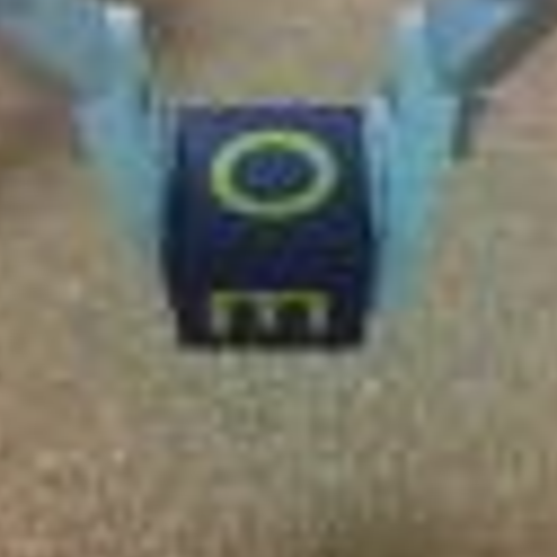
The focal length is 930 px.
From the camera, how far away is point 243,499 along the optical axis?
0.917 feet

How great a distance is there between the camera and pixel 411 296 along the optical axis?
12.68 inches

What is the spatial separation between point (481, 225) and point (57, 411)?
163mm

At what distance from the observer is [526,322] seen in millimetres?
313

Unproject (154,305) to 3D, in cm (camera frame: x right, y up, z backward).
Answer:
(-4.3, -0.9, -32.4)

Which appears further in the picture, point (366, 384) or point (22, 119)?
point (22, 119)

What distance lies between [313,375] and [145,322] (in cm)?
6.1

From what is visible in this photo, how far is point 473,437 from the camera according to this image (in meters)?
0.288

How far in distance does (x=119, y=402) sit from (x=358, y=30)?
205mm

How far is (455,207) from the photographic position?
13.62 inches

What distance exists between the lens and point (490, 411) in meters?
0.294

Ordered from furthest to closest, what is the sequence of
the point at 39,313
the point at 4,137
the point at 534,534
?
the point at 4,137
the point at 39,313
the point at 534,534

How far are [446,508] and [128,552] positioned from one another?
0.093m

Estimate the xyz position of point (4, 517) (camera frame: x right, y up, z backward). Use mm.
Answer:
(-80, -70, -279)

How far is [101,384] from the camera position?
1.001ft

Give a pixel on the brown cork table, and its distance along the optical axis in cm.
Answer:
(66, 419), 29.8 cm

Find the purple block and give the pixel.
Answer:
[269, 234]

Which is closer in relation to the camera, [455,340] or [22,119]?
[455,340]

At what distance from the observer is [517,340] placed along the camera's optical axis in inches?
12.17
